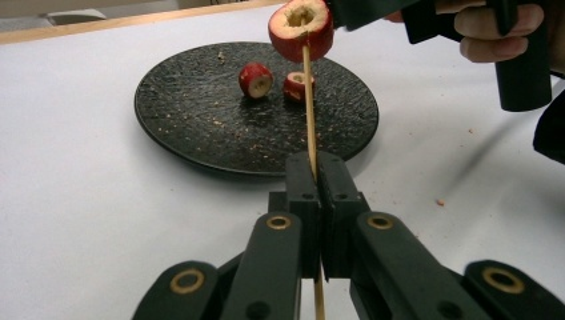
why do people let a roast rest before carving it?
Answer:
resting helps the meat hold onto its juices when it's cut.
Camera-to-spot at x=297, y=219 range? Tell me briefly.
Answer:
It's roughly 2.9 inches from the lens.
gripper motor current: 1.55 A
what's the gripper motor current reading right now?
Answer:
the gripper motor current is 1.55 A.
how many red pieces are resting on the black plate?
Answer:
two
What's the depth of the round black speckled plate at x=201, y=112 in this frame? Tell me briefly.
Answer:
The depth is 9.5 inches.
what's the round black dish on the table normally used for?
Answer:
serving or holding food
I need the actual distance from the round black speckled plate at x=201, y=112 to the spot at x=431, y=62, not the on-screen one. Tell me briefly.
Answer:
That's roughly 13.1 inches.
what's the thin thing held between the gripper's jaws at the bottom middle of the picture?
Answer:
it's a thin wooden skewer.
